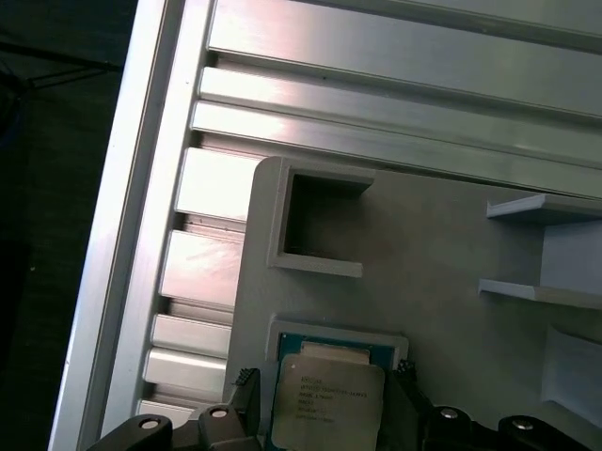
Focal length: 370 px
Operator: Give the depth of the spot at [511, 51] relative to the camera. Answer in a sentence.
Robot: It's roughly 17.8 cm from the lens.
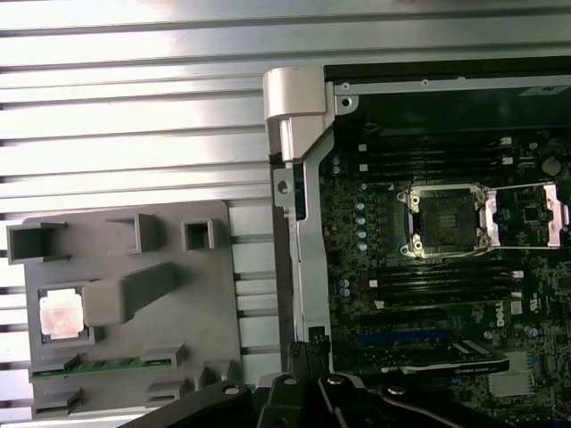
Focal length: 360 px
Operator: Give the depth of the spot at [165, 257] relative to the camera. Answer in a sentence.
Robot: It's roughly 37.4 cm from the lens.
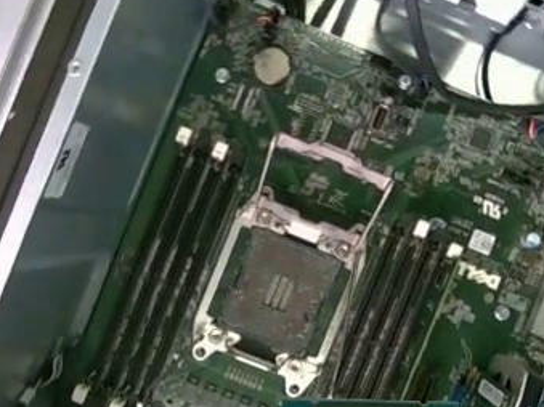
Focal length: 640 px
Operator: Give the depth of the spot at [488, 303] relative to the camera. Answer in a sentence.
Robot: It's roughly 34.7 cm from the lens.
